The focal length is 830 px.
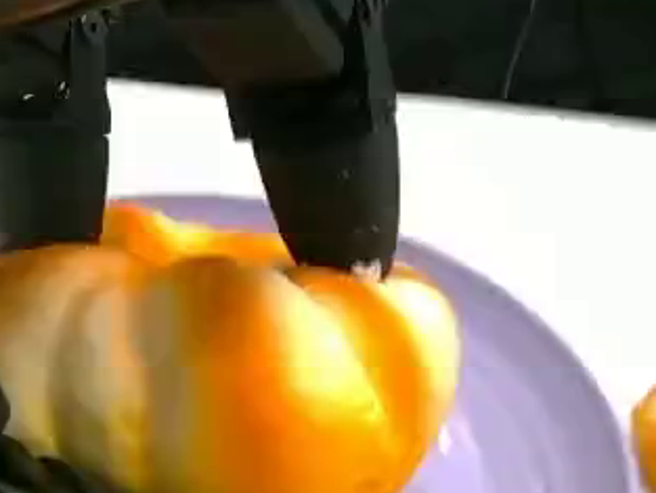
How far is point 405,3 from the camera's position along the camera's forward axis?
2.317 ft

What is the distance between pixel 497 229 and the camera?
0.379 metres

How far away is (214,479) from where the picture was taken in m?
0.109

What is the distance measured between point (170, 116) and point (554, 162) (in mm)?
213

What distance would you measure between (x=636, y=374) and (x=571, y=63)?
486mm

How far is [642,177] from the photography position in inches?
18.18

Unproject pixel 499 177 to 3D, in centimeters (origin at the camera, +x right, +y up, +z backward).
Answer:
(8.8, 3.7, -43.5)

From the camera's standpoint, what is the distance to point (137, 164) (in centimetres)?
38.2

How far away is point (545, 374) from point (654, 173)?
269mm

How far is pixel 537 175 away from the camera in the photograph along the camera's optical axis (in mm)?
445

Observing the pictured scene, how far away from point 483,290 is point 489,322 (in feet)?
0.036

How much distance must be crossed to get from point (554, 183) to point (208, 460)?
1.185ft

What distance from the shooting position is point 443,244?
358 mm

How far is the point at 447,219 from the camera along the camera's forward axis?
380 millimetres

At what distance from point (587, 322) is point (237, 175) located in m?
0.169

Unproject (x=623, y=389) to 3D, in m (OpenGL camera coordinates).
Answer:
(0.096, -0.046, -0.283)

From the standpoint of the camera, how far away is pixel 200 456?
109mm

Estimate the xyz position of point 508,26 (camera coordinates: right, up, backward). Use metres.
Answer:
(0.155, 0.191, -0.712)
